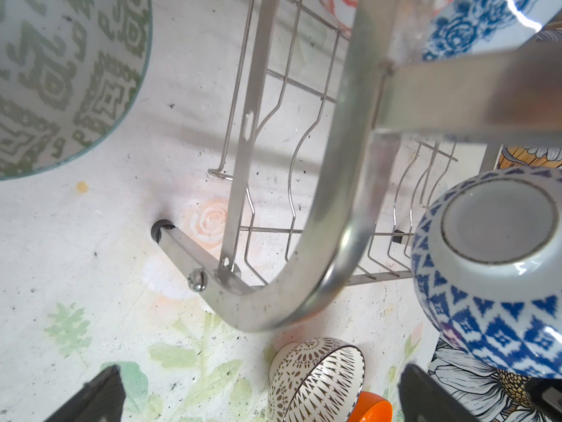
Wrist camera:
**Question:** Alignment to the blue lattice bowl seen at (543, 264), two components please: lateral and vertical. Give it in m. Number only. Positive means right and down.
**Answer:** (0.129, -0.014)

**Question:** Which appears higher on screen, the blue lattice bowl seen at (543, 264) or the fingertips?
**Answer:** the blue lattice bowl seen at (543, 264)

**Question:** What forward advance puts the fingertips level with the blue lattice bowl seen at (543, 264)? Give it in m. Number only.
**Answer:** 0.044

